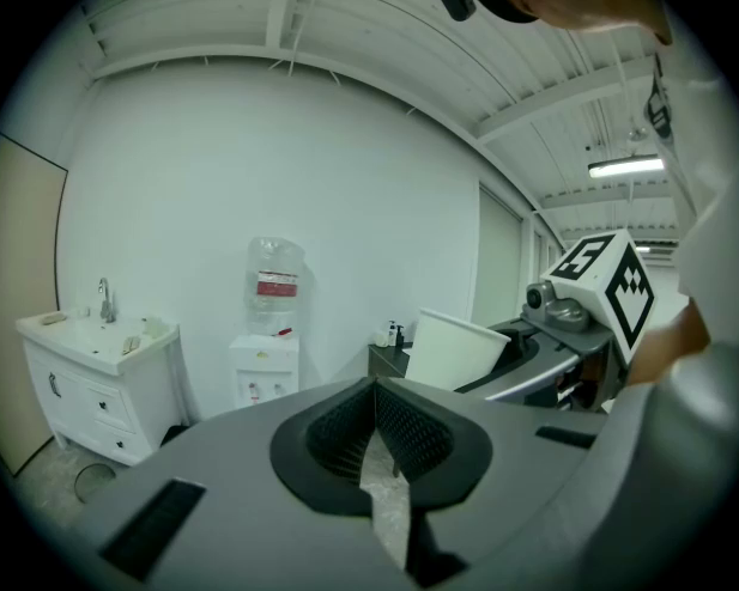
the spot at (327, 361) depth value (centimeters) ... 106.8
the spot at (325, 369) depth (from camera) (centimeters) ... 106.4
farther of the spot at (232, 306) and the spot at (332, 336) ... spot at (332, 336)
the spot at (446, 133) z distance from camera (centimeters) ... 135.6
direct distance the spot at (446, 133)–the spot at (228, 255) (centimeters) ... 213.9
